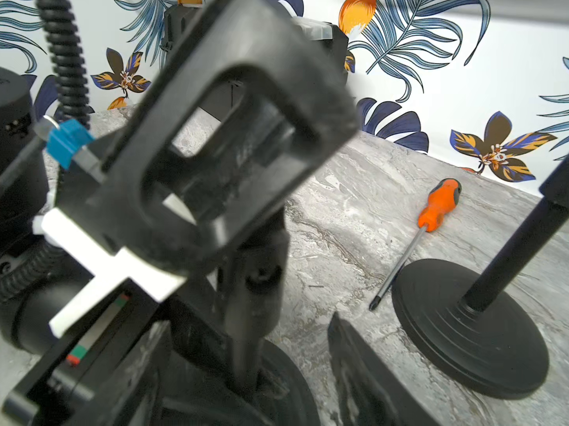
- How long is the thin black pole @ (548, 216) physically (mm)? Leave out the unit.
= 107
